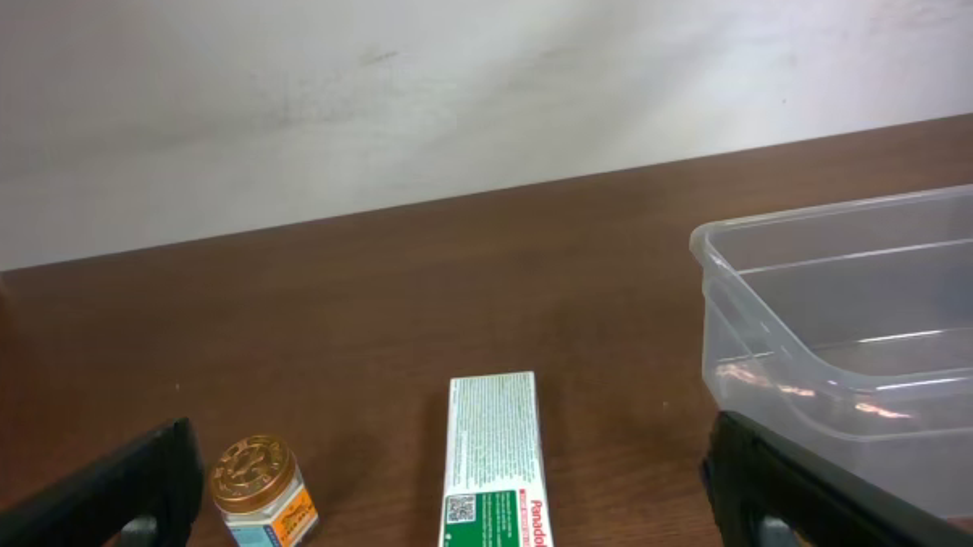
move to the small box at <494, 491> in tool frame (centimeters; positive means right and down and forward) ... 1.8, 13.4, 10.2
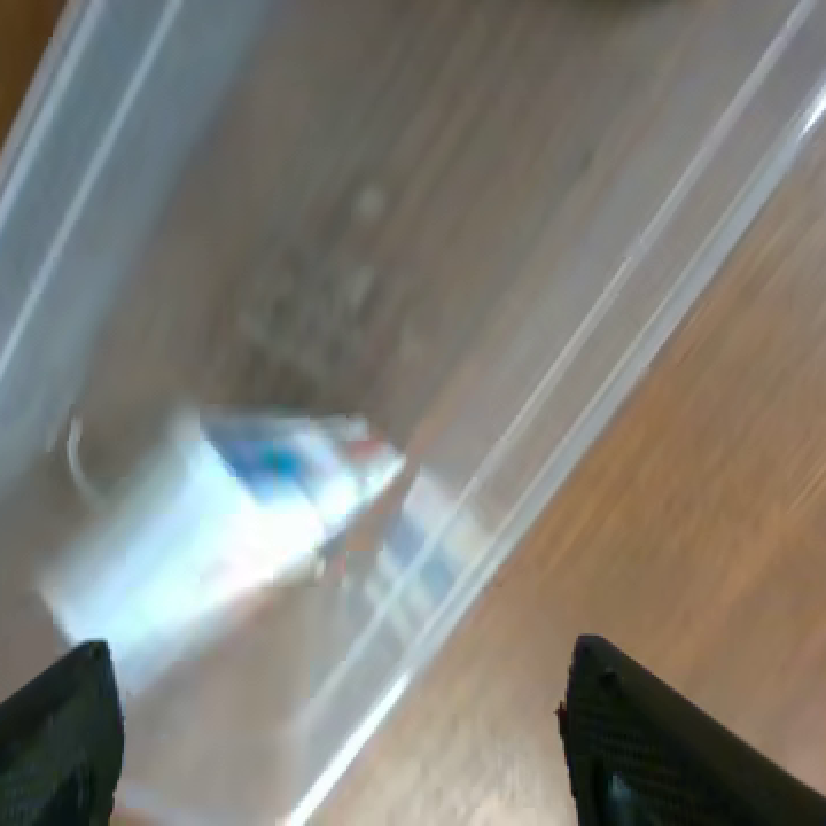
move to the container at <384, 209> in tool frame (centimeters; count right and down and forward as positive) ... 1.2, -2.5, 17.7
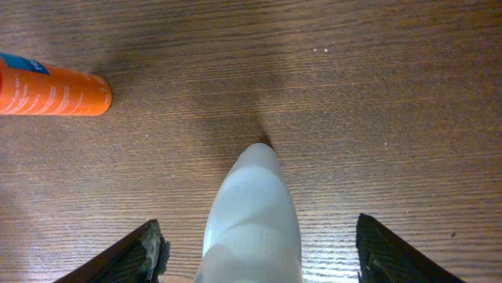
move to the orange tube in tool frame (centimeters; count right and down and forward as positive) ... -9.9, -4.3, 4.8
